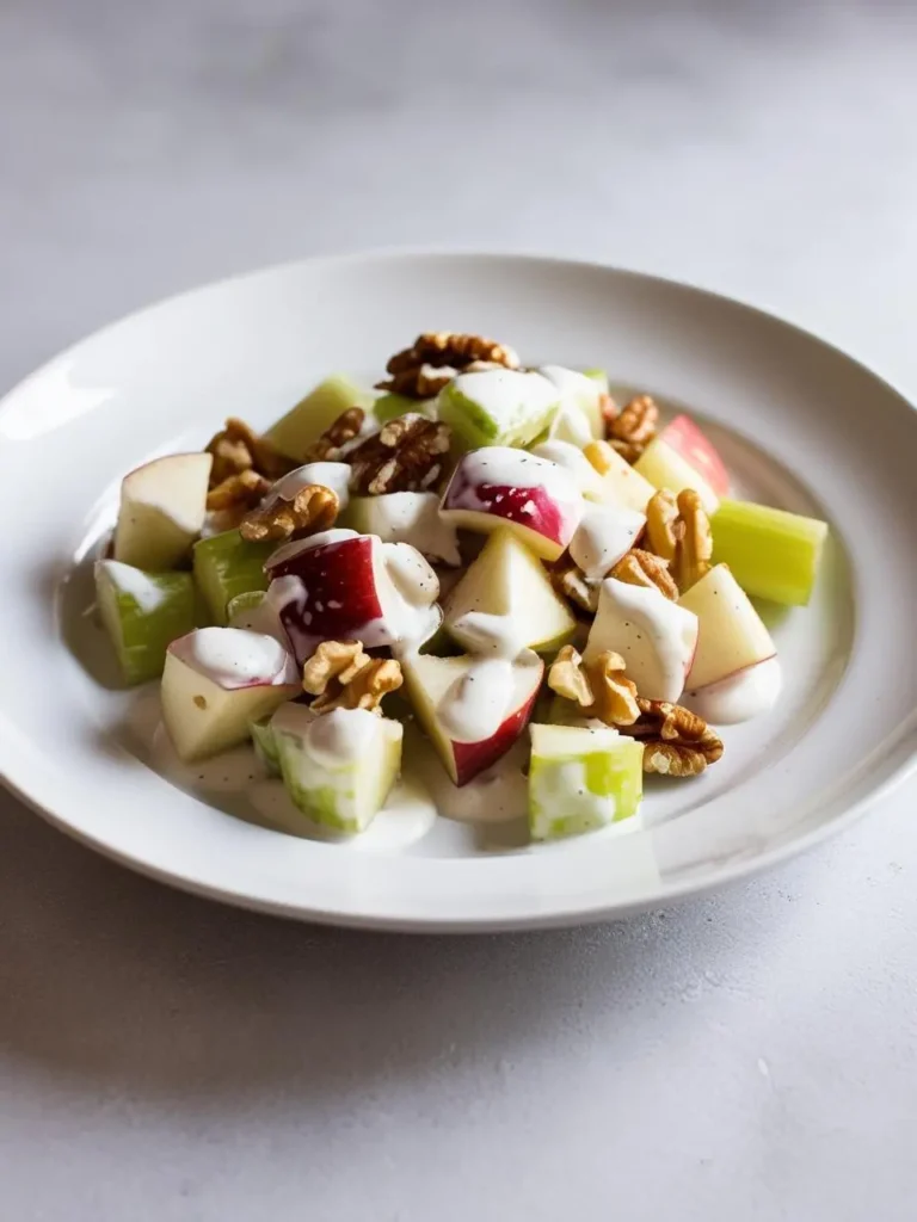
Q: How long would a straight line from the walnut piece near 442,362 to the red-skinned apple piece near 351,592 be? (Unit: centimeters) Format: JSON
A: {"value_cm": 10.0}
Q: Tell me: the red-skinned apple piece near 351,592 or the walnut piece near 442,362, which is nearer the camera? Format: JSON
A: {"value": "red-skinned apple piece"}
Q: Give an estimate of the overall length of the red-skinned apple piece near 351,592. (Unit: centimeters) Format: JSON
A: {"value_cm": 3.8}
